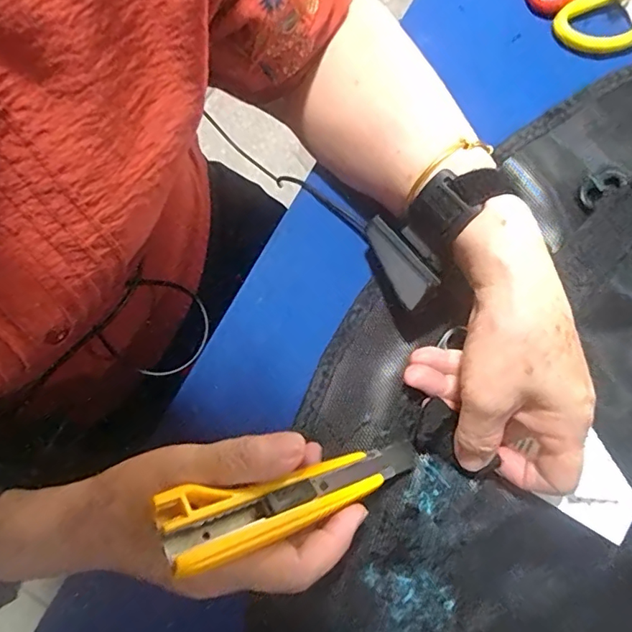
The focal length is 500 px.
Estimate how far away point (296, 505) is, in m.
0.267
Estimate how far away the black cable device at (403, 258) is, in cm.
32.5
